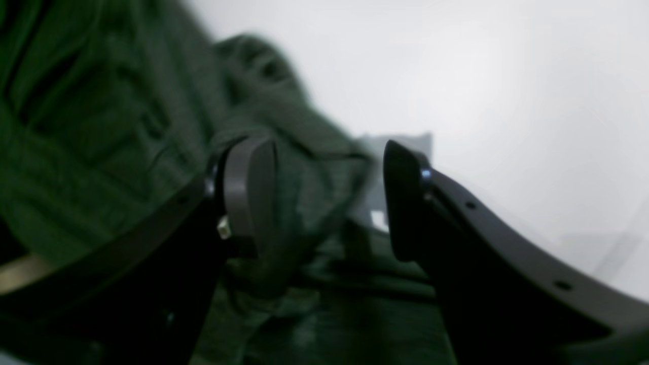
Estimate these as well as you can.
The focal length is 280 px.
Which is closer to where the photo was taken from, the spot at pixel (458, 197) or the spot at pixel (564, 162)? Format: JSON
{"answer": "spot at pixel (458, 197)"}
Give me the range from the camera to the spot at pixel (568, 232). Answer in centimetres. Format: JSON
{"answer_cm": 12}
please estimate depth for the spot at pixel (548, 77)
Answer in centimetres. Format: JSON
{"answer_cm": 11}
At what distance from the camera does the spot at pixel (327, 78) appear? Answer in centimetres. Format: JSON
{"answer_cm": 14}
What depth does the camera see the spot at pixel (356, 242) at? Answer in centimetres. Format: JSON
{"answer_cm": 14}
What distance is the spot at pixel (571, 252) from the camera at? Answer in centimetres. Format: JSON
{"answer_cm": 12}
